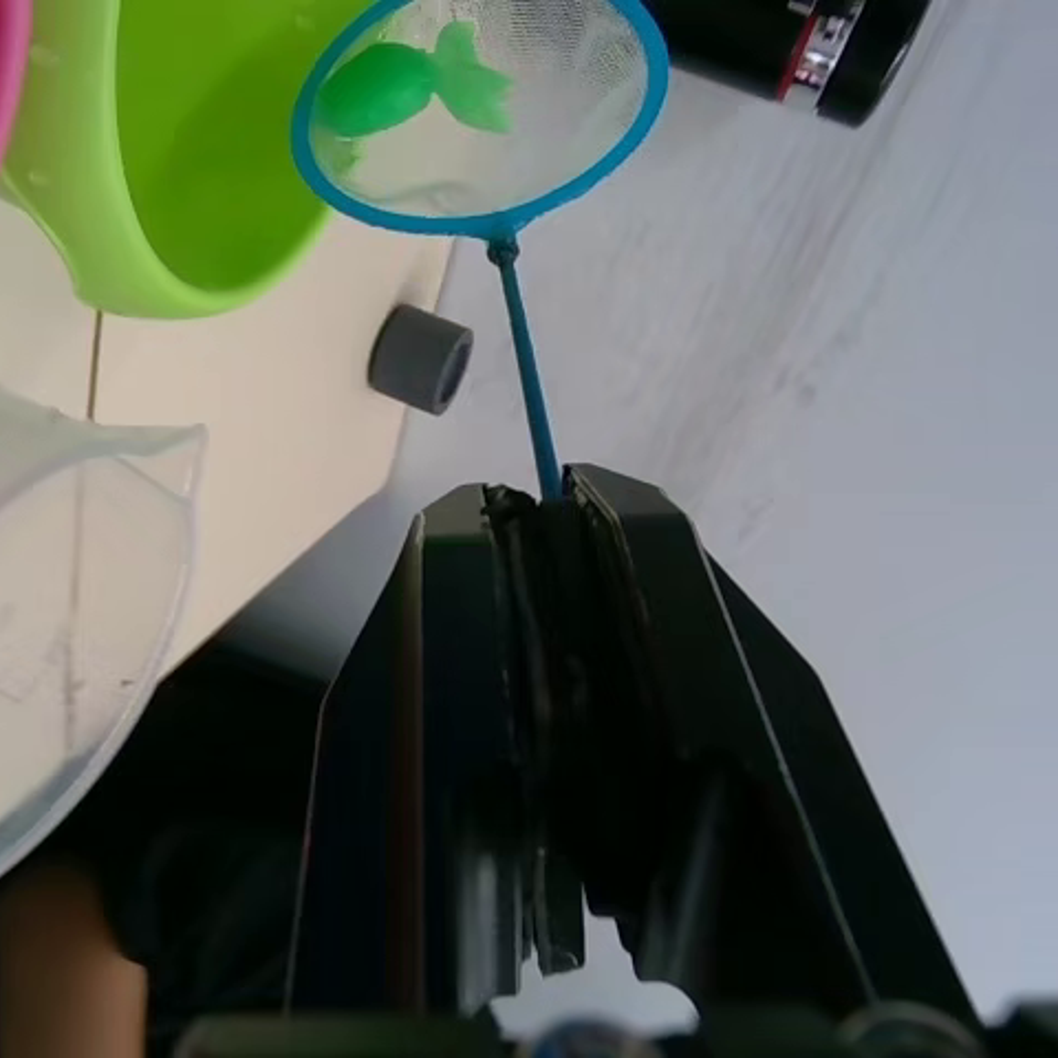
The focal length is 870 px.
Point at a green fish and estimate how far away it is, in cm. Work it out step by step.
Pixel: (384, 87)
Edge pixels: (323, 84), (506, 75)
Size in pixels = √((506 − 323)² + (84 − 75)²) = 183 px
True size ≈ 3.8 cm
Distance = focal length × true size ÷ size in pixels = 870 × 3.8 ÷ 183 = 18.1 cm
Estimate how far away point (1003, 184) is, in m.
0.50
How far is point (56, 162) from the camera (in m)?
0.14
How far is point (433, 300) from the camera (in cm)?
59.6
